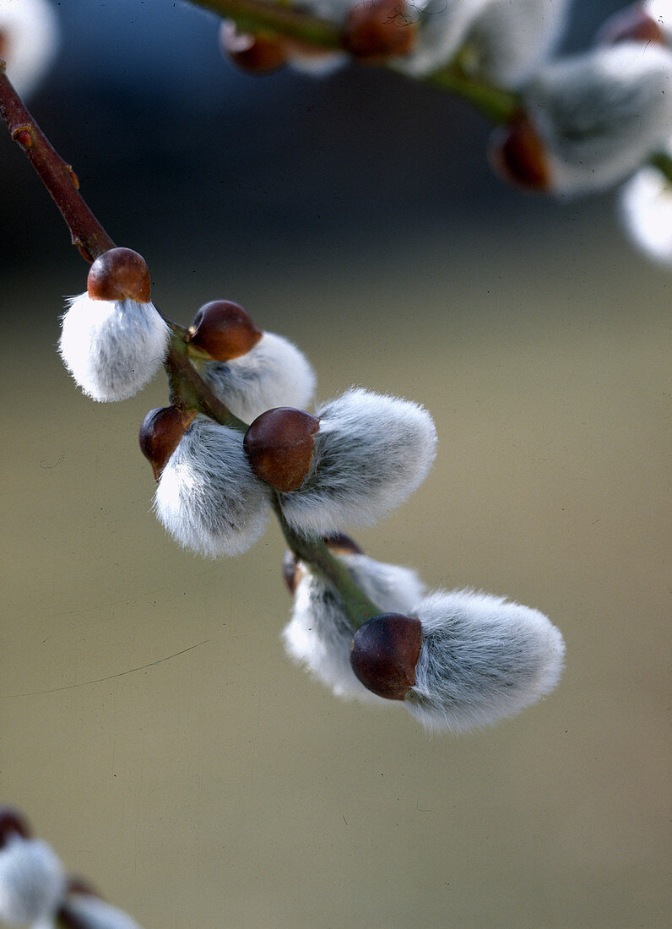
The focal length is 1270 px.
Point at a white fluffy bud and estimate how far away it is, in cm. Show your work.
Location: (362, 463)
Endpoints: (297, 529), (418, 405)
Span in pixels = sqrt((418 - 297)**2 + (529 - 405)**2) = 173 px
Actual span ~ 1.5 cm
Distance = focal length * actual span / span in pixels = 1270 * 1.5 / 173 = 11.0 cm
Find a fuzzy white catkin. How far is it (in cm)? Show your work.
Location: (481, 659)
Endpoints: (404, 699), (557, 629)
Span in pixels = sqrt((557 - 404)**2 + (699 - 629)**2) = 168 px
Actual span ~ 1.4 cm
Distance = focal length * actual span / span in pixels = 1270 * 1.4 / 168 = 10.6 cm
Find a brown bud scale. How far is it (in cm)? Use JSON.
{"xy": [387, 654], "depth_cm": 10.4}
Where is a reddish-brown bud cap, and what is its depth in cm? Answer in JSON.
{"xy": [281, 447], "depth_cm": 10.4}
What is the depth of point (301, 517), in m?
0.109
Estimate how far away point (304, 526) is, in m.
0.109
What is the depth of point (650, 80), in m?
0.127
